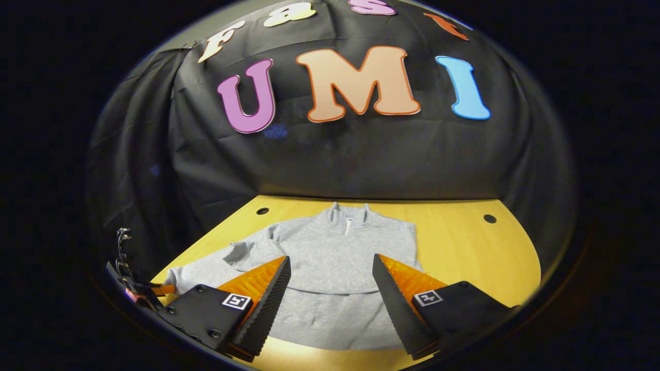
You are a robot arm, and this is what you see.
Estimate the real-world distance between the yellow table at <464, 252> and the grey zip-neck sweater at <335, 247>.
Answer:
33.1 centimeters
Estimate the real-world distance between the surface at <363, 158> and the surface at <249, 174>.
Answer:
45.1 centimeters
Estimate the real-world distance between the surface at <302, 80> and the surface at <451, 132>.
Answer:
53.9 centimeters
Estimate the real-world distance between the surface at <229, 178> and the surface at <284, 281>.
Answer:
66.4 centimeters
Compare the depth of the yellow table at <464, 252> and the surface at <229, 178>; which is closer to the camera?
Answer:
The yellow table at <464, 252>
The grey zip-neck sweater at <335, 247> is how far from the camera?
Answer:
36.7 centimeters
